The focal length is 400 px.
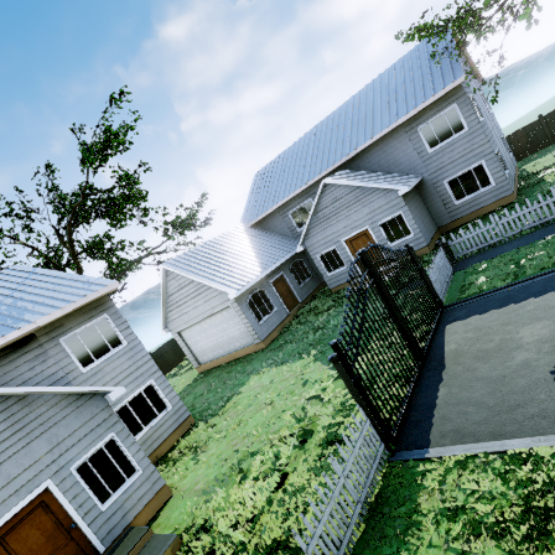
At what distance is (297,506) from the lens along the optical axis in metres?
7.80

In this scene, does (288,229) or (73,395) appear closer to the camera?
(73,395)

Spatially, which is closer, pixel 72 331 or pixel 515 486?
pixel 515 486

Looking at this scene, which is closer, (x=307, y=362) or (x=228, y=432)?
(x=228, y=432)

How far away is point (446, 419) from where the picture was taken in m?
7.85

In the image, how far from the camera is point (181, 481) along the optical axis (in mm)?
11351

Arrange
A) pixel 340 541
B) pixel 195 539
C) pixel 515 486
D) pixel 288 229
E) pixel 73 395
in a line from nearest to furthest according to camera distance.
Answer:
1. pixel 515 486
2. pixel 340 541
3. pixel 195 539
4. pixel 73 395
5. pixel 288 229

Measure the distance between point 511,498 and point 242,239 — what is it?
21711 millimetres

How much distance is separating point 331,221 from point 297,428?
1331 cm

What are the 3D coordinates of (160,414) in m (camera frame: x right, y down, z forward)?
(-4.46, 5.24, 14.66)

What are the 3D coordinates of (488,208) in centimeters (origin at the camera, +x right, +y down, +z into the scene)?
(1074, -342, 2060)

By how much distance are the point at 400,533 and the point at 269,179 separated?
25.7 metres

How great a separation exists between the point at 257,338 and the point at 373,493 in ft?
46.3

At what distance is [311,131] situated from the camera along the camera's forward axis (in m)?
28.3

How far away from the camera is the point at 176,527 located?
9.19 m

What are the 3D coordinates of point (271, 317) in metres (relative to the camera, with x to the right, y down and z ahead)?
(-0.32, 2.30, 21.88)

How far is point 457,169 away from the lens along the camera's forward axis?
67.7ft

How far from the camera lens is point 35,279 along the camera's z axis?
15.8 m

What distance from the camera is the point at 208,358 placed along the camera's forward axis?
23.4 metres

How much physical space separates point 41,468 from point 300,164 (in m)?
22.4

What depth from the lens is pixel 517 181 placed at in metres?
23.5

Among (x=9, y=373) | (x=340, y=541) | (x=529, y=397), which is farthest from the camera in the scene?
(x=9, y=373)

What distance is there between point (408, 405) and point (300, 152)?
21754 millimetres
